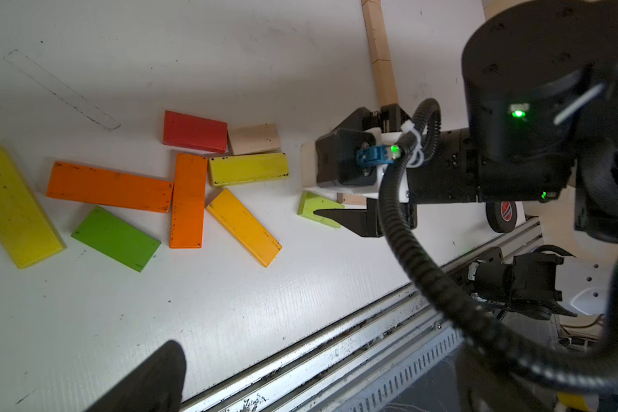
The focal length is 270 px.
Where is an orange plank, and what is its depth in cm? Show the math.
Location: (81, 184)
Opposite edges: (107, 205), (112, 171)
Apparent size = √((112 - 107)² + (205 - 171)²) = 34 px
Actual size ≈ 2.9 cm
Depth = focal length × actual size / apparent size = 270 × 2.9 / 34 = 23.0 cm
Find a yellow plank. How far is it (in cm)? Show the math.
Location: (230, 213)
Opposite edges: (215, 197), (275, 257)
Apparent size = √((275 - 215)² + (257 - 197)²) = 85 px
Actual size ≈ 8.9 cm
Depth = focal length × actual size / apparent size = 270 × 8.9 / 85 = 28.3 cm
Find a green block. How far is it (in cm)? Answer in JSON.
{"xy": [102, 231], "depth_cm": 23.5}
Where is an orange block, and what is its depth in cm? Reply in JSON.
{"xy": [189, 165], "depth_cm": 27.5}
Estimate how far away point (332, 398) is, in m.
0.338
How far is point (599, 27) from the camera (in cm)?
11.2
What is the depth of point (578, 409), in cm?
60.2
